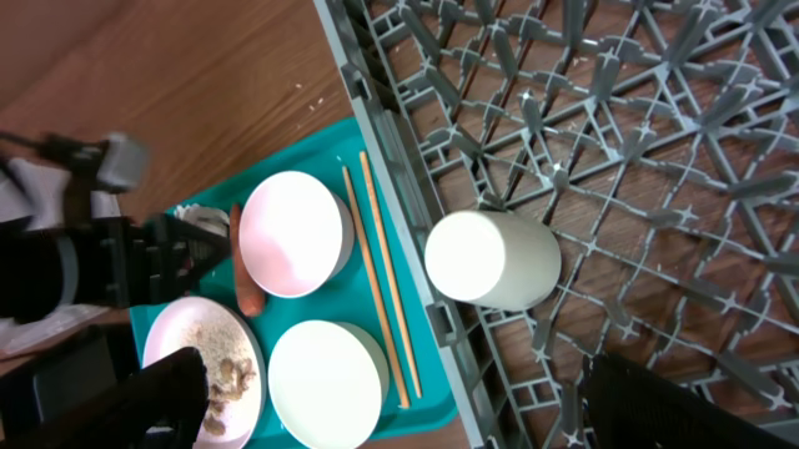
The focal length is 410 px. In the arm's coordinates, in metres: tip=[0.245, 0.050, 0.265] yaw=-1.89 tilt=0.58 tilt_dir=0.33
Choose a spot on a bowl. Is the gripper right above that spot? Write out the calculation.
Bowl: at (295, 231)
Spot straight below the gripper: (495, 288)
Error right in the picture: about -0.201 m
Error up in the picture: about 0.034 m
Picture right, in the arm's axes = (cos(yaw), sin(yaw)) = (cos(-1.89), sin(-1.89)) = (-0.314, -0.949)
Picture up, in the arm's axes = (-sin(yaw), cos(yaw)) = (0.949, -0.314)
Move = error right * picture right + error up * picture up = -0.201 * (-0.314, -0.949) + 0.034 * (0.949, -0.314) = (0.095, 0.180) m
Goal = tip + move = (0.245, 0.050) + (0.095, 0.180) = (0.340, 0.230) m
Length of the move = sqrt(0.095^2 + 0.180^2) = 0.204 m
Lined up (within 0.02 m)? 0.204 >= 0.02, so no
